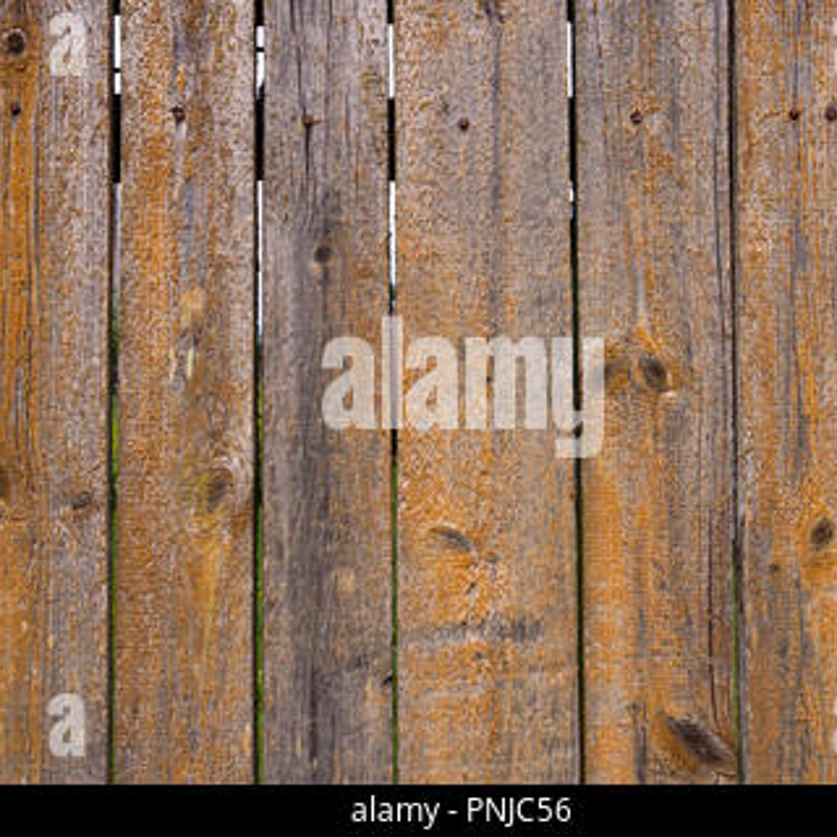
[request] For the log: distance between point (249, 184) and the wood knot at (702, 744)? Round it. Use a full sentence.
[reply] The vector from point (249, 184) to the wood knot at (702, 744) has a length of 46cm.
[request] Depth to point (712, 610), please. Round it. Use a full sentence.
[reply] From where the picture was taken, point (712, 610) is about 89cm away.
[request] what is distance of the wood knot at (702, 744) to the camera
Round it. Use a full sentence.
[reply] Relative to the camera, the wood knot at (702, 744) sits at a depth of 89cm.
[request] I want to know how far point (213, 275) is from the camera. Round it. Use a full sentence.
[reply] The estimated depth of point (213, 275) from the camera is 90cm.
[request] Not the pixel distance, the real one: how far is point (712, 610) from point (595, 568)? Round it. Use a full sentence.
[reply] A straight line from point (712, 610) to point (595, 568) would be 8cm long.
